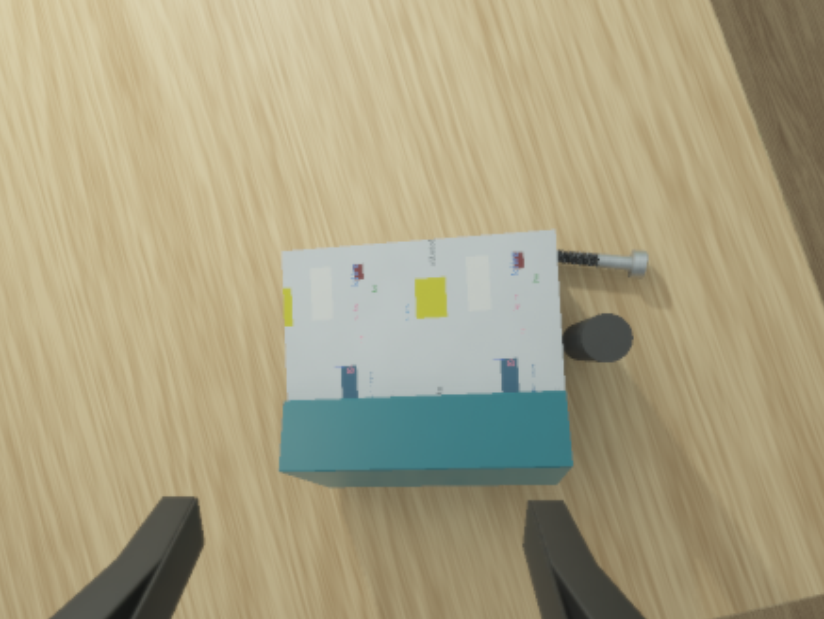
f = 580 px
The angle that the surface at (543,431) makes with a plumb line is 72 degrees.
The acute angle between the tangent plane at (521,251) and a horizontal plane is 0 degrees.
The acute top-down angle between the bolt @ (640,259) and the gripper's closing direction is 7 degrees.
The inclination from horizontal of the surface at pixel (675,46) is 0 degrees.
